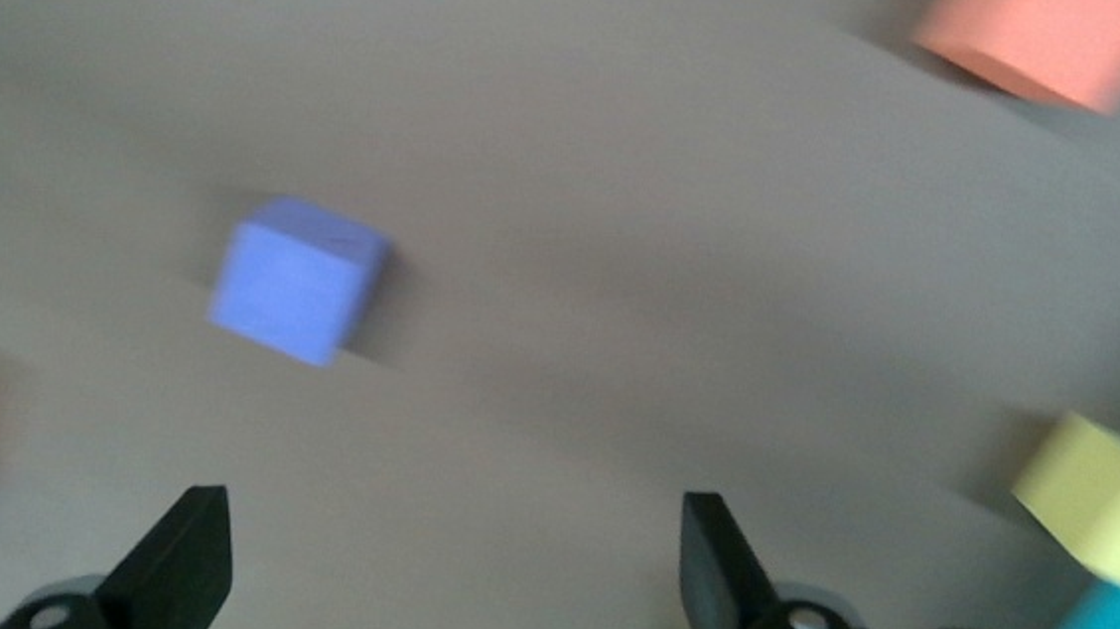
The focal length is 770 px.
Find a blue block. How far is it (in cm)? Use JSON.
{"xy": [302, 264], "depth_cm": 38.5}
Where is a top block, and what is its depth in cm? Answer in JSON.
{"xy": [1039, 8], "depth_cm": 33.0}
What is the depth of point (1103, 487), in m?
0.399
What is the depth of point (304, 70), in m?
0.420
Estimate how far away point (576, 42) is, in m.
0.405
